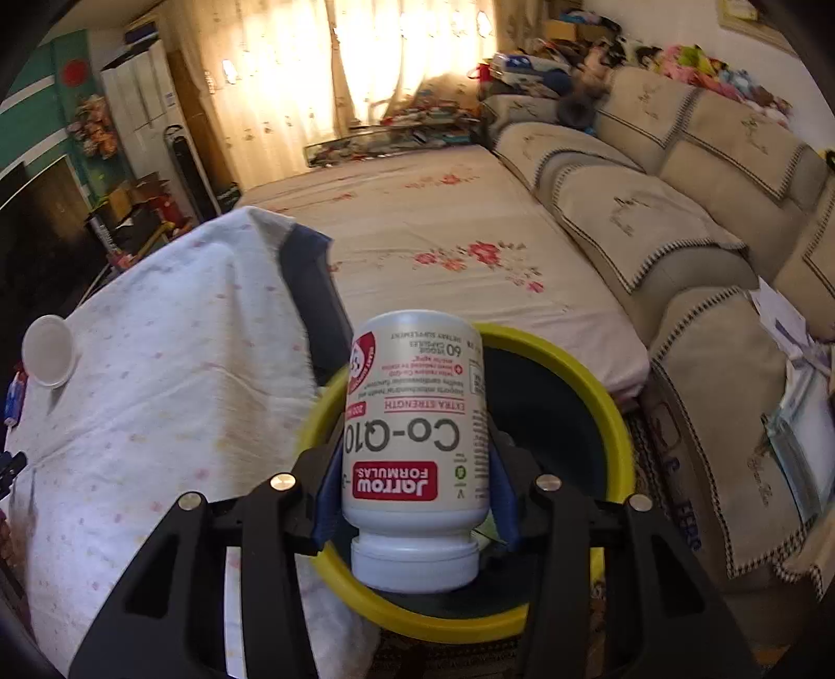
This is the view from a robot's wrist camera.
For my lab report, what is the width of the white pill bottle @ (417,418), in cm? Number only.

4.3

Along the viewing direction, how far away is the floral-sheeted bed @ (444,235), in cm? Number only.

118.9

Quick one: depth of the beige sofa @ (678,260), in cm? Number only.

59.0

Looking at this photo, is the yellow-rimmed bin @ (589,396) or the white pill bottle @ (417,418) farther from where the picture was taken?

yellow-rimmed bin

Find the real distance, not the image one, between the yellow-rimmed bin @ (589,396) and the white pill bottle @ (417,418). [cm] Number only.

17.2

